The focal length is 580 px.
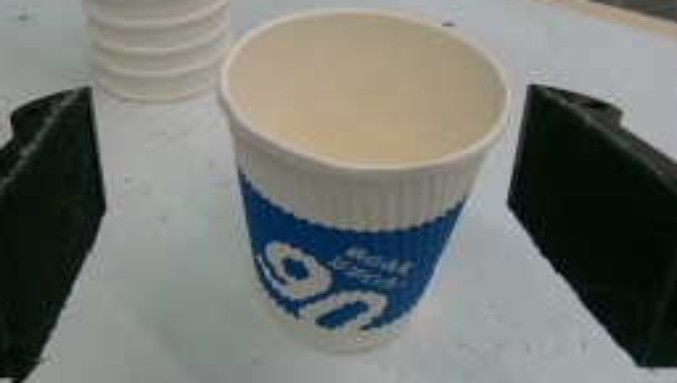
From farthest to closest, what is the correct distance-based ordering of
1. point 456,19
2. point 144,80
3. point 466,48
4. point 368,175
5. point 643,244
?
point 456,19 > point 144,80 > point 466,48 > point 368,175 > point 643,244

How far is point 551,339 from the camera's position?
0.688 ft

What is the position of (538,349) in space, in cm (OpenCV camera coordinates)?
(6.5, 5.3, 20.6)

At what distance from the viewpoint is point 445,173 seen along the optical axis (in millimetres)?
141

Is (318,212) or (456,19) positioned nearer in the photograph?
(318,212)

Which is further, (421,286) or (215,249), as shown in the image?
(215,249)

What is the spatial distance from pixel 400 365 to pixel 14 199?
0.495 ft

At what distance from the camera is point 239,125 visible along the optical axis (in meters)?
0.144

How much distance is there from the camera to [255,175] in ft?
0.505

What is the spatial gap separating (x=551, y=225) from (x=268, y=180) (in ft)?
0.235

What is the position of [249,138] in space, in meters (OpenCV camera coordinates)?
(-0.023, -0.013, 0.144)

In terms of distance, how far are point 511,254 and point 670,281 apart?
15.9 cm

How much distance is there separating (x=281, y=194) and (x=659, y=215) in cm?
8.9

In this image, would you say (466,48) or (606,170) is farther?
(466,48)

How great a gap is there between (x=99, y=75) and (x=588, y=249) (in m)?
0.274

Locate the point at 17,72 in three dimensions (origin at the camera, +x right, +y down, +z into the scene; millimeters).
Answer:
(-185, -68, 307)

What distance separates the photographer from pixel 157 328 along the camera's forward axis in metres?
0.196

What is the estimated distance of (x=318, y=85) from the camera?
193mm

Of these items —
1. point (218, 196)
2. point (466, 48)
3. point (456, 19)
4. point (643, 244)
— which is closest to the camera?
point (643, 244)

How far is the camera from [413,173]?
13.7 centimetres

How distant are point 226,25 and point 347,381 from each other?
0.632 ft

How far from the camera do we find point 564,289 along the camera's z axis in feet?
0.743

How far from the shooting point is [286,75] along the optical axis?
0.185 metres
